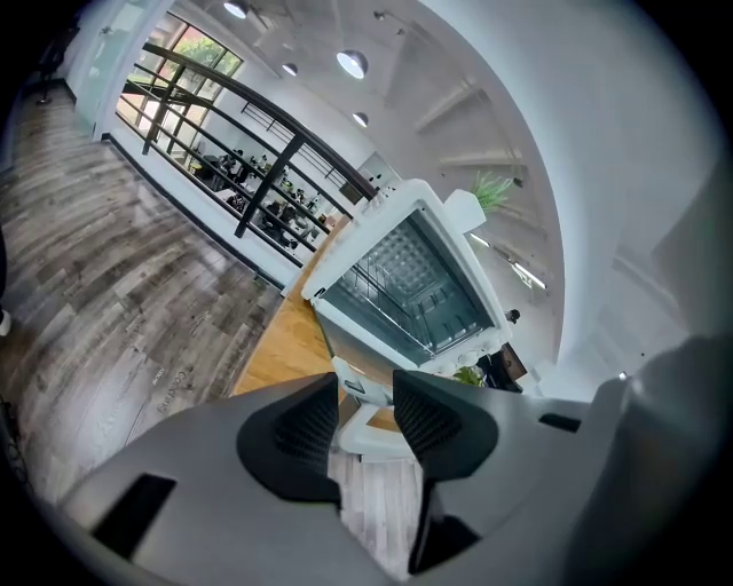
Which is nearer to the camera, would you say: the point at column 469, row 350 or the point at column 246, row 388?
The point at column 246, row 388.
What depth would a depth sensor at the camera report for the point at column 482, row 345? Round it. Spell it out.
Fourteen inches.
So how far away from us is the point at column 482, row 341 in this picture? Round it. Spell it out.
Fourteen inches.
